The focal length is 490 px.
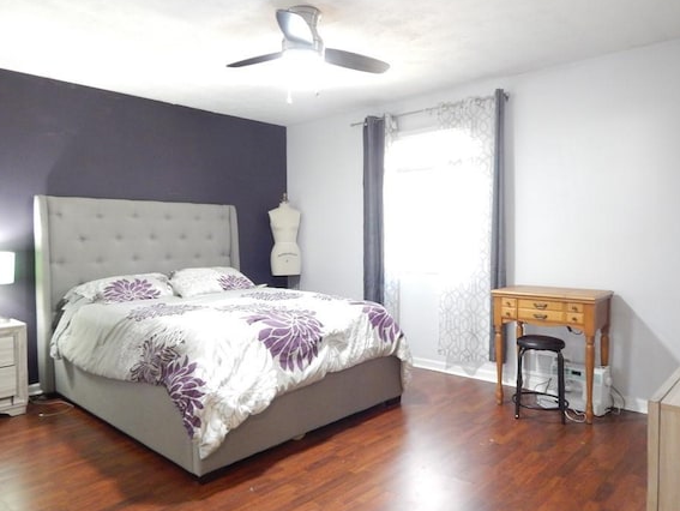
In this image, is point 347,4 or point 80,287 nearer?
point 347,4

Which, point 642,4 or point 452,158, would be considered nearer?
point 642,4

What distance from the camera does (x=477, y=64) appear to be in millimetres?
3493

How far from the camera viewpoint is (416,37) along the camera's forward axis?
9.83 feet

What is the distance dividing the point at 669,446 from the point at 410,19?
2.40m

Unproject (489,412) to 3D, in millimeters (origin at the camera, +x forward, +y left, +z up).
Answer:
(3300, -1005, -1049)

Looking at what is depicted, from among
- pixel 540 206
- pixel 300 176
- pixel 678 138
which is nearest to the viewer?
pixel 678 138

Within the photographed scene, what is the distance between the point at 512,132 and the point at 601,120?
0.63 m

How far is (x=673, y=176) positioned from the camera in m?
3.10

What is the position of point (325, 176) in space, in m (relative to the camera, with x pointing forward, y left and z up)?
(5.11, 0.15, 0.82)

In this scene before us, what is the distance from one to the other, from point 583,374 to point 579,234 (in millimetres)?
975

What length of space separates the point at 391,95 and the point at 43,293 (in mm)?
3159

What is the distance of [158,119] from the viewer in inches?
172

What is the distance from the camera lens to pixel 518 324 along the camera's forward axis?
356 centimetres

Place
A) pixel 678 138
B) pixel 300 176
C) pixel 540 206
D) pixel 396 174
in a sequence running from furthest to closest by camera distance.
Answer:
pixel 300 176 → pixel 396 174 → pixel 540 206 → pixel 678 138

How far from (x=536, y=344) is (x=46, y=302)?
11.2 feet

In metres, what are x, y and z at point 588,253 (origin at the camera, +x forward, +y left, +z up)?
(3.46, -1.75, 0.01)

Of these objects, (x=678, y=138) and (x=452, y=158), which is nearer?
(x=678, y=138)

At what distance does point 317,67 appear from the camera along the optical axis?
3.34 meters

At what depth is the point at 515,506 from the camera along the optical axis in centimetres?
214

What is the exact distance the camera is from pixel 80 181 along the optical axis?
3.92 m

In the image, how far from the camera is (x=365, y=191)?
461 centimetres

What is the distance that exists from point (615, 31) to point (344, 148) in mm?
2577
